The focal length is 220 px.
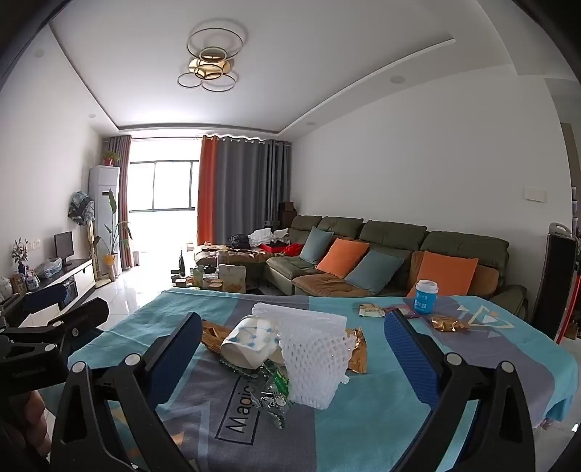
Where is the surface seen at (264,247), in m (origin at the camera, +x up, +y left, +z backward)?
(0.060, 0.379, -2.993)

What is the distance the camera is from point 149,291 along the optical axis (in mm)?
2357

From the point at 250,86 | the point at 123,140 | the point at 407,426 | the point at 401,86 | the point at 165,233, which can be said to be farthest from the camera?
the point at 165,233

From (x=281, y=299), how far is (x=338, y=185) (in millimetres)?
2575

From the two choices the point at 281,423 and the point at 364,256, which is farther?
the point at 364,256

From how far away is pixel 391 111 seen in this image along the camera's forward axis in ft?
6.258

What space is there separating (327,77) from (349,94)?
375mm

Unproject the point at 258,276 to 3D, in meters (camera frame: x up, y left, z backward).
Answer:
(-0.287, 0.397, -2.583)

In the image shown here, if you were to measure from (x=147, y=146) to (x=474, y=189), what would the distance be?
15.508ft

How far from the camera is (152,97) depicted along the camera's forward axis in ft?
5.911

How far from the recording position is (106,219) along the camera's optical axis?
242.2 centimetres

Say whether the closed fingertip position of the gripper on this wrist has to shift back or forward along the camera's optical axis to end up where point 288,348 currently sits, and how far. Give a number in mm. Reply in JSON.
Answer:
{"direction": "forward", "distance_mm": 98}

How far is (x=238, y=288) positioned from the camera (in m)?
1.277

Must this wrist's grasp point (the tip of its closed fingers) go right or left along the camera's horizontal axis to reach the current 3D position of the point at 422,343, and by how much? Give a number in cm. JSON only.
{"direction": "right", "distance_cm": 5.2}

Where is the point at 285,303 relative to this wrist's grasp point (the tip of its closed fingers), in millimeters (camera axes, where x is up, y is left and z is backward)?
(-84, 18, -384)

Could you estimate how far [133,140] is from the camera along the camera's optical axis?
287.4 centimetres

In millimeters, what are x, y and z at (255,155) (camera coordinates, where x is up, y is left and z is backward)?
(1746, 678, -3764)

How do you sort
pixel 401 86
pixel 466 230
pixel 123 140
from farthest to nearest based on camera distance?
pixel 123 140 → pixel 401 86 → pixel 466 230

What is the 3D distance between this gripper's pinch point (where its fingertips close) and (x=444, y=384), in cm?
9.2

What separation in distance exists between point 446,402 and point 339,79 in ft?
8.727

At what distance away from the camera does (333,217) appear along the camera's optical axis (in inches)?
103.87

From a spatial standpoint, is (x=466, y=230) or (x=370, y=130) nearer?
(x=466, y=230)

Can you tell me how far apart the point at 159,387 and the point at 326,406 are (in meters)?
0.204

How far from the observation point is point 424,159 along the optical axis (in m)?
1.647

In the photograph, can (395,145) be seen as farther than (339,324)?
Yes

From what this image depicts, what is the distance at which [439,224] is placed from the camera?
156.1 cm

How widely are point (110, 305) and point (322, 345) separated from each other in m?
2.610
